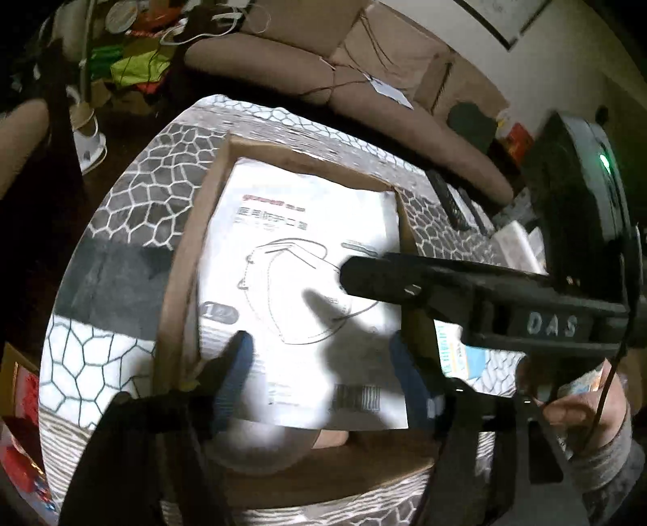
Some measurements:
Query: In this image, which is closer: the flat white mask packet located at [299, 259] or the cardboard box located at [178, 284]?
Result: The cardboard box.
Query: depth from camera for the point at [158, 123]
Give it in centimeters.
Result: ~78.0 cm.
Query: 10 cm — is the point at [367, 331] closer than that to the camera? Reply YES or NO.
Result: NO.
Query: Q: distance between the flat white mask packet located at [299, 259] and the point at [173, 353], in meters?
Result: ~0.092 m.
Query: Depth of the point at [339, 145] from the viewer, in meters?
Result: ~0.435 m.
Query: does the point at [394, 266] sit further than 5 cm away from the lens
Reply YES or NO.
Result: YES.
